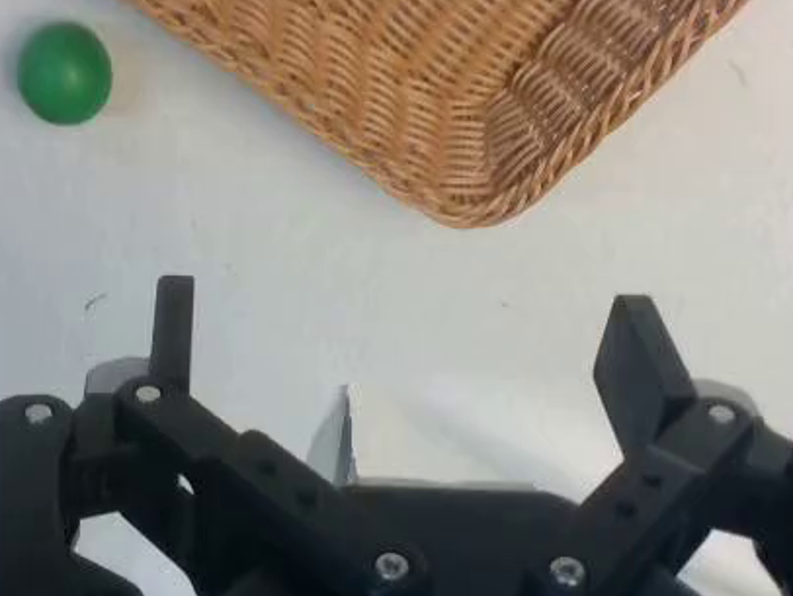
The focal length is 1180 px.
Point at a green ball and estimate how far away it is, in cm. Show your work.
Location: (63, 65)
Opposite edges: (18, 74), (110, 74)
Span in pixels = 110 - 18 = 92 px
Physical span ≈ 4.0 cm
Depth = focal length · physical span / span in pixels = 1180 · 4.0 / 92 = 51.3 cm
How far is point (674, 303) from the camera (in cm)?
66.0
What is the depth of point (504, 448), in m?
0.734
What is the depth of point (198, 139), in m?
0.587
